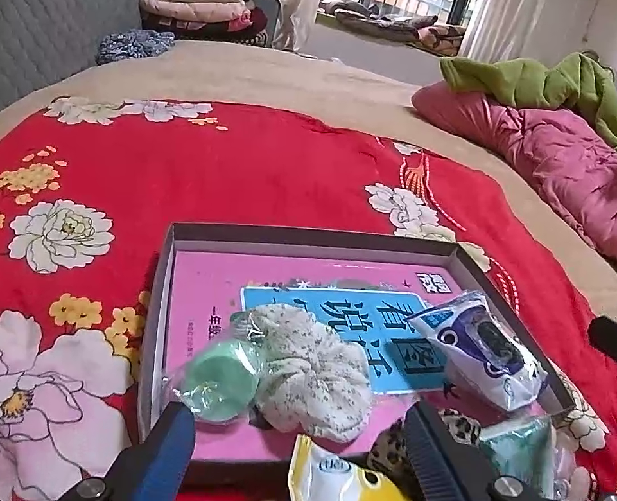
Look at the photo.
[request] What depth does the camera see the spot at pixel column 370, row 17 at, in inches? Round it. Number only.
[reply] 103
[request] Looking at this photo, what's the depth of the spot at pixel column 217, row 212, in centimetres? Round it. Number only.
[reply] 40
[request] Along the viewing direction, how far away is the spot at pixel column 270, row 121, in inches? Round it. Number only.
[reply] 25
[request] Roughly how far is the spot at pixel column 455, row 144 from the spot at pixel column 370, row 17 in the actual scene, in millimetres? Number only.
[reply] 2239
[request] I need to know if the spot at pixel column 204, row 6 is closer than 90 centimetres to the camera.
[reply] No
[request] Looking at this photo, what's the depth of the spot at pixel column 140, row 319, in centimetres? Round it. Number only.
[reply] 26
